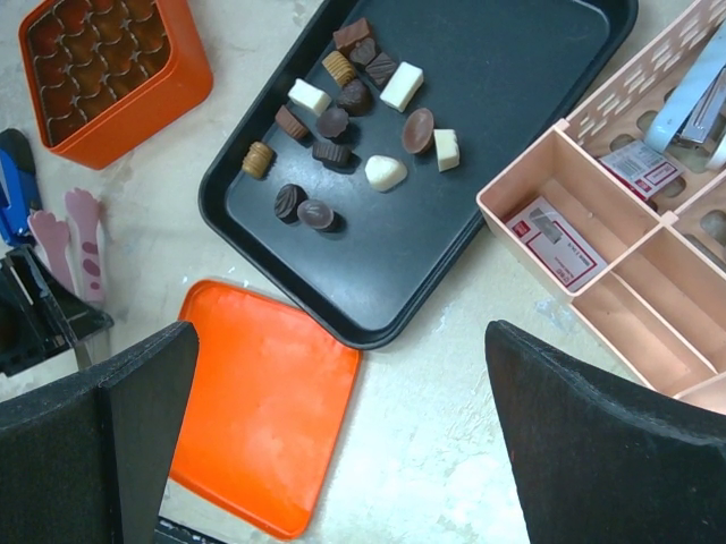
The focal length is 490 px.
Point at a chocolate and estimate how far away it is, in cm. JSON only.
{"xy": [421, 124], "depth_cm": 39.4}
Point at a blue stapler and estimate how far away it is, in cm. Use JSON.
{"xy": [3, 167], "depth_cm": 57.4}
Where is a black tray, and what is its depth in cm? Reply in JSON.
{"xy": [511, 56], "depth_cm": 39.8}
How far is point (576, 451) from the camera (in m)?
0.09
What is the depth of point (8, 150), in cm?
57.7
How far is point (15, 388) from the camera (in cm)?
55.9
